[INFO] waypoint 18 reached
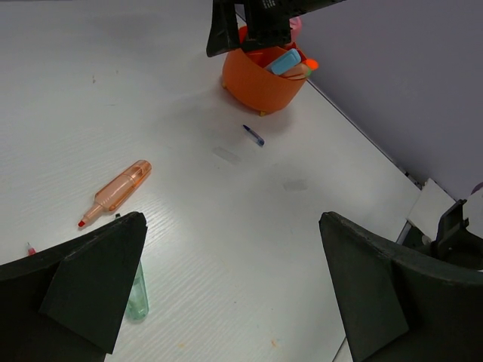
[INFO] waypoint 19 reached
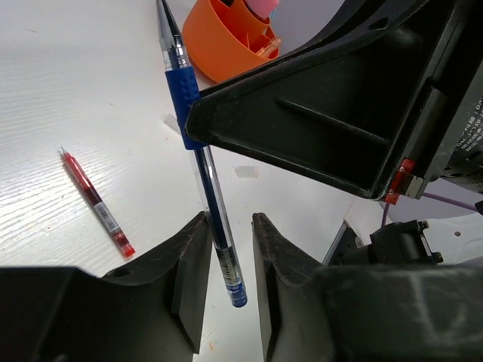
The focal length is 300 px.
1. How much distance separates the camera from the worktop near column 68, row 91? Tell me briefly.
Depth: 31.4 centimeters.
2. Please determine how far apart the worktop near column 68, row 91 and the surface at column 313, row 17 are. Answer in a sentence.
That's roughly 54.3 centimeters.
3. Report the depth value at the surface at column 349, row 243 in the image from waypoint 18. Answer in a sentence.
I'd say 11.5 centimeters.
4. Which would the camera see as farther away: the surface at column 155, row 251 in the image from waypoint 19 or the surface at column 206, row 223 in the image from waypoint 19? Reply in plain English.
Farther: the surface at column 206, row 223 in the image from waypoint 19
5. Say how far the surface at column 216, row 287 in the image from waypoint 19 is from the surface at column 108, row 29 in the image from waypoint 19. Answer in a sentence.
They're about 36.1 centimeters apart.
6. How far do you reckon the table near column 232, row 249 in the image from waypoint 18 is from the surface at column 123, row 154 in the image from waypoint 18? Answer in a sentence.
I'd say 19.0 centimeters.
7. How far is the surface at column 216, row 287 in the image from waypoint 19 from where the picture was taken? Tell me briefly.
Somewhere near 32.9 centimeters.
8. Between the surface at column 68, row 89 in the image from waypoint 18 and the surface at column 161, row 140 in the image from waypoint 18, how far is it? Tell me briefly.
About 14.5 centimeters.
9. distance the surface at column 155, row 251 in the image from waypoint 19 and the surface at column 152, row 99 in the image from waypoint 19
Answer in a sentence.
They're about 33.8 centimeters apart.
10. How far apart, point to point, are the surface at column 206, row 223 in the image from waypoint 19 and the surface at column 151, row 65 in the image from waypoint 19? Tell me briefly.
About 36.0 centimeters.
